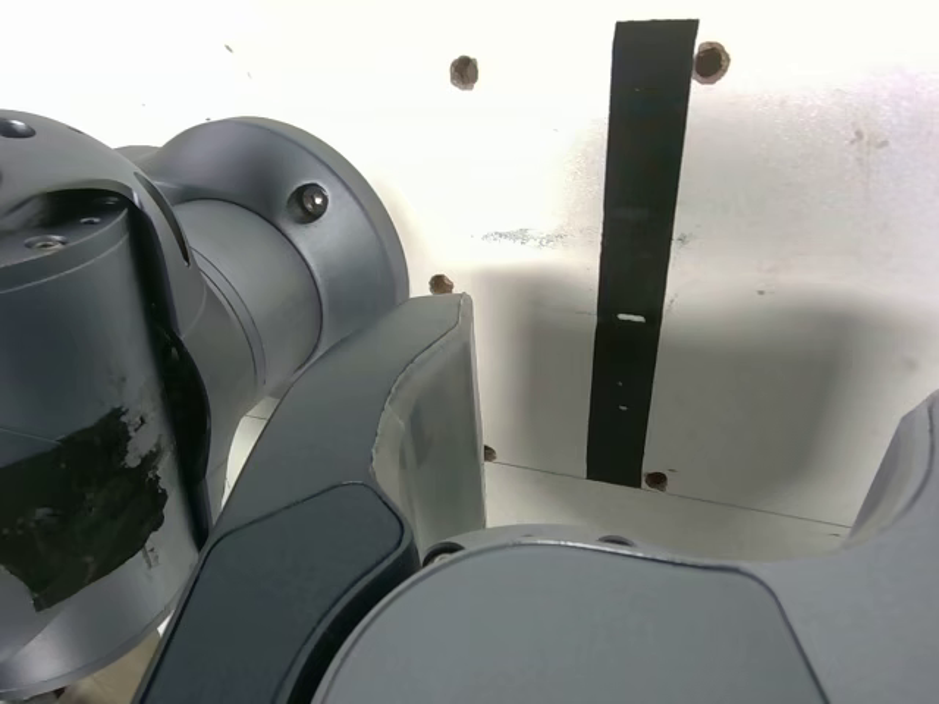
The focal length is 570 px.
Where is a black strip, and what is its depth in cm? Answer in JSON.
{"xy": [640, 250], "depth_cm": 16.7}
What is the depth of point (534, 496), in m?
0.227
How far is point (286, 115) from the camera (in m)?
0.181
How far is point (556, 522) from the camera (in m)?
0.230
